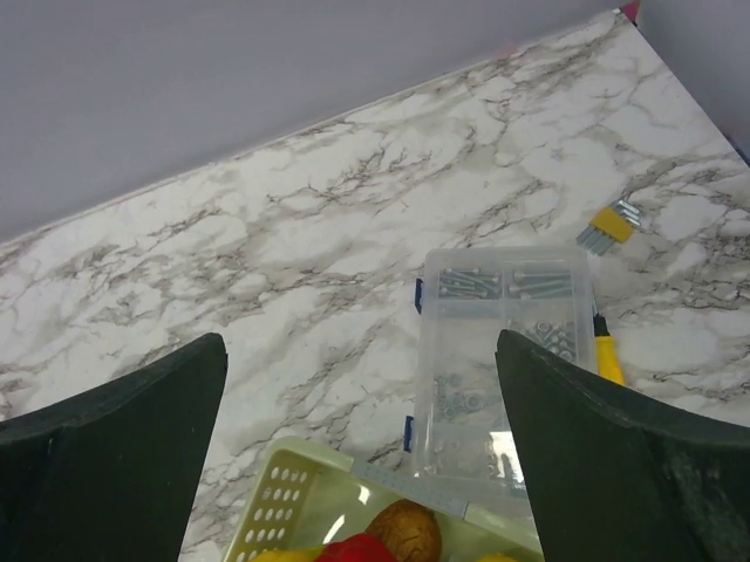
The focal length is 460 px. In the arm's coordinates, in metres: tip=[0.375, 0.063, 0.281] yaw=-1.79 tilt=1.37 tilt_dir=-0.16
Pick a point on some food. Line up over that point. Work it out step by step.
Food: at (404, 526)
Spot straight below the gripper: (449, 445)
Gap right in the image ≈ -0.036 m
Gap up in the image ≈ -0.053 m
Image right, in the arm's axes = (cos(yaw), sin(yaw)) = (cos(-1.79), sin(-1.79)) = (-0.217, -0.976)
Image up, in the arm's axes = (-sin(yaw), cos(yaw)) = (0.976, -0.217)
Move = gap right × image right + gap up × image up = -0.036 × (-0.217, -0.976) + (-0.053) × (0.976, -0.217) = (-0.044, 0.047) m
Target = tip + move = (0.375, 0.063) + (-0.044, 0.047) = (0.331, 0.110) m
Distance to move = √((-0.044)² + 0.047²) = 0.064 m
Lined up to begin with (within 0.02 m)? 0.064 ≥ 0.02, so no
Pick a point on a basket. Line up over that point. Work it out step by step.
Basket: at (316, 497)
Spot straight below the gripper: (449, 445)
Gap right in the image ≈ -0.119 m
Gap up in the image ≈ -0.031 m
Image right, in the arm's axes = (cos(yaw), sin(yaw)) = (cos(-1.79), sin(-1.79)) = (-0.217, -0.976)
Image up, in the arm's axes = (-sin(yaw), cos(yaw)) = (0.976, -0.217)
Move = gap right × image right + gap up × image up = -0.119 × (-0.217, -0.976) + (-0.031) × (0.976, -0.217) = (-0.004, 0.123) m
Target = tip + move = (0.375, 0.063) + (-0.004, 0.123) = (0.371, 0.186) m
Distance to move = √((-0.004)² + 0.123²) = 0.123 m
Lined up to begin with (within 0.02 m)? 0.123 ≥ 0.02, so no
